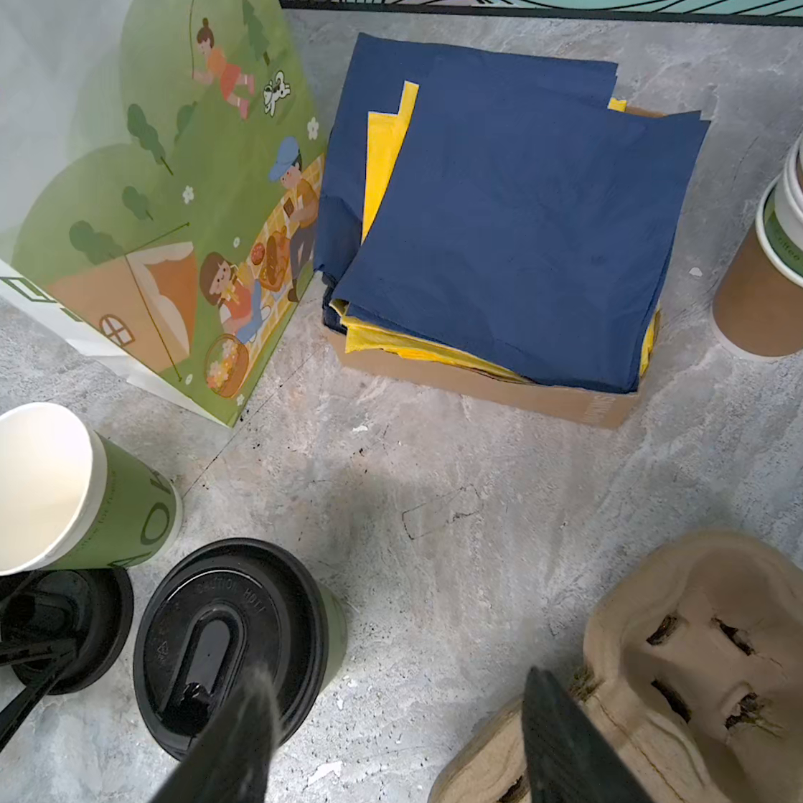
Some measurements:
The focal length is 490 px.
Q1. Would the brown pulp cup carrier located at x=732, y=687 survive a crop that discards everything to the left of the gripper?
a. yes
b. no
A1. a.

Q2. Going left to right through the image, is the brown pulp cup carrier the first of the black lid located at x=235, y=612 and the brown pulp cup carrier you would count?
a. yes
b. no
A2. b.

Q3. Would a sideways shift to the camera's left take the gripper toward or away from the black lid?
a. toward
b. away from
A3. a.

